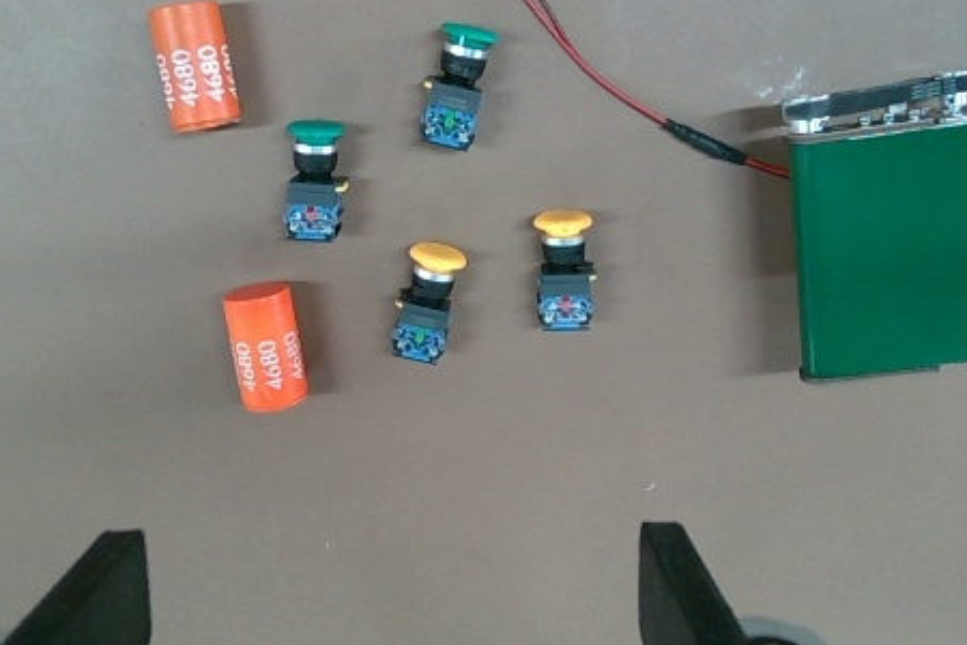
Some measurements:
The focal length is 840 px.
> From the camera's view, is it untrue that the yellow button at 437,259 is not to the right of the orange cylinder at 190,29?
yes
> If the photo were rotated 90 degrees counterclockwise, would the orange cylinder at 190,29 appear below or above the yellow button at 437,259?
below
